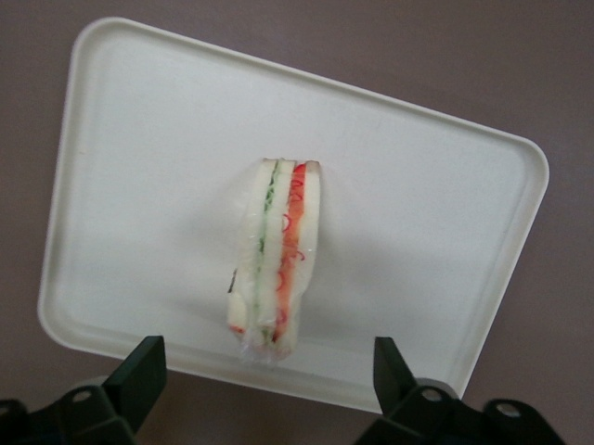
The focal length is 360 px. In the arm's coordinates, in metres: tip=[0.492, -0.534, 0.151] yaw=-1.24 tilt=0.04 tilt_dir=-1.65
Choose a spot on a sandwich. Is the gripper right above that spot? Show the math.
Sandwich: pixel (277, 260)
Where the gripper would land: (275, 297)
Error right in the picture ≈ 0.001 m
Error up in the picture ≈ 0.019 m
Picture right, in the arm's axes = (cos(yaw), sin(yaw)) = (cos(-1.24), sin(-1.24)) = (0.325, -0.946)
Picture up, in the arm's axes = (-sin(yaw), cos(yaw)) = (0.946, 0.325)
Move = error right × picture right + error up × picture up = 0.001 × (0.325, -0.946) + 0.019 × (0.946, 0.325) = (0.018, 0.005) m
Target = tip + move = (0.492, -0.534) + (0.018, 0.005) = (0.510, -0.529) m
Distance to move = √(0.018² + 0.005²) = 0.019 m
Lined up (within 0.02 m)? 0.019 < 0.02, so yes
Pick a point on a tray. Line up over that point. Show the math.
Tray: pixel (140, 177)
Where the gripper would land: (275, 297)
Error right in the picture ≈ -0.109 m
Error up in the picture ≈ 0.070 m
Picture right, in the arm's axes = (cos(yaw), sin(yaw)) = (cos(-1.24), sin(-1.24)) = (0.325, -0.946)
Picture up, in the arm's axes = (-sin(yaw), cos(yaw)) = (0.946, 0.325)
Move = error right × picture right + error up × picture up = -0.109 × (0.325, -0.946) + 0.070 × (0.946, 0.325) = (0.031, 0.126) m
Target = tip + move = (0.492, -0.534) + (0.031, 0.126) = (0.523, -0.408) m
Distance to move = √(0.031² + 0.126²) = 0.130 m
Lined up before moving (within 0.02 m)? 0.130 ≥ 0.02, so no
